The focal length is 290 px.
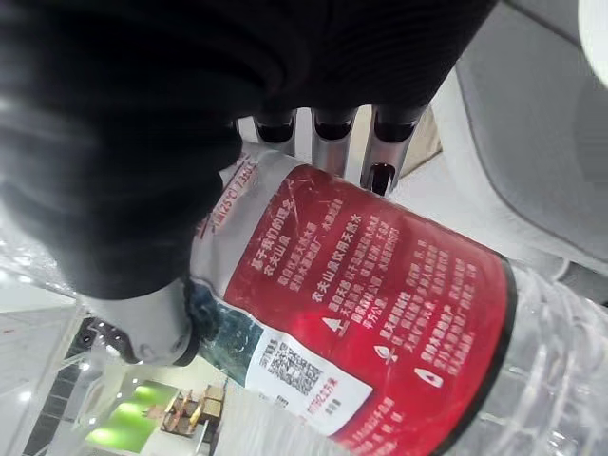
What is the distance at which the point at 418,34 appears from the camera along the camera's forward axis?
0.179ft

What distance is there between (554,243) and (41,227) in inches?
18.52

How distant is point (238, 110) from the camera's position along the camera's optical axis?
51 millimetres

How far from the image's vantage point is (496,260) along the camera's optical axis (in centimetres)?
8.9

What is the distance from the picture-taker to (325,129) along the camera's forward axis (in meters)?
0.128

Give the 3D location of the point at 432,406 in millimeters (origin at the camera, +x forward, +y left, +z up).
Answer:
(71, -34, -42)

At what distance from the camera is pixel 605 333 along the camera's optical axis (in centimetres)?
7.8

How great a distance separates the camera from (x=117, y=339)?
7.5 centimetres

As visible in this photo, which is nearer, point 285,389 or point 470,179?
point 285,389

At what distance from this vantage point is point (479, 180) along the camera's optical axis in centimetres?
35.3

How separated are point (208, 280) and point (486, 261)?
8.3 cm

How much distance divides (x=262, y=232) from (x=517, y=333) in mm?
73

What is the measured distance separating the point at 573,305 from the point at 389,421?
0.205 ft

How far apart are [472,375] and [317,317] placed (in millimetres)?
41

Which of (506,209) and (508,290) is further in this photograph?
(506,209)

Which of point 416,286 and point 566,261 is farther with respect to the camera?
point 566,261

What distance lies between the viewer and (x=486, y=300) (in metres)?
0.078

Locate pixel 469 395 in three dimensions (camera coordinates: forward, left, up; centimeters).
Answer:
(7.1, -4.3, -3.9)

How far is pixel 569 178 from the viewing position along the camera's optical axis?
1.245 feet

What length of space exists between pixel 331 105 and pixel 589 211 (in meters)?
0.473

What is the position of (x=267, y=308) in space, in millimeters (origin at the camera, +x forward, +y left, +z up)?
(79, 8, -19)
